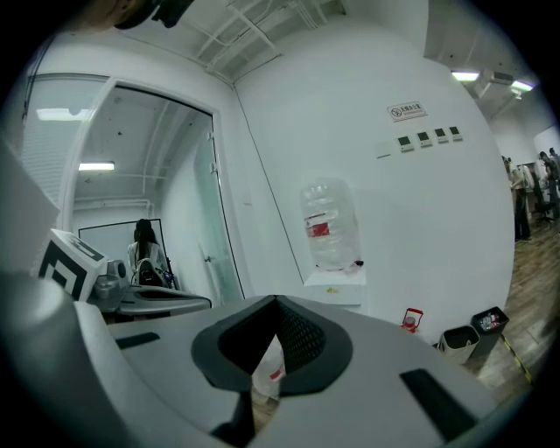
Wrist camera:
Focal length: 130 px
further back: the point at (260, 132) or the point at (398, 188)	the point at (260, 132)
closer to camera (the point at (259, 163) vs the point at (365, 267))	the point at (365, 267)
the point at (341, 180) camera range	588 millimeters
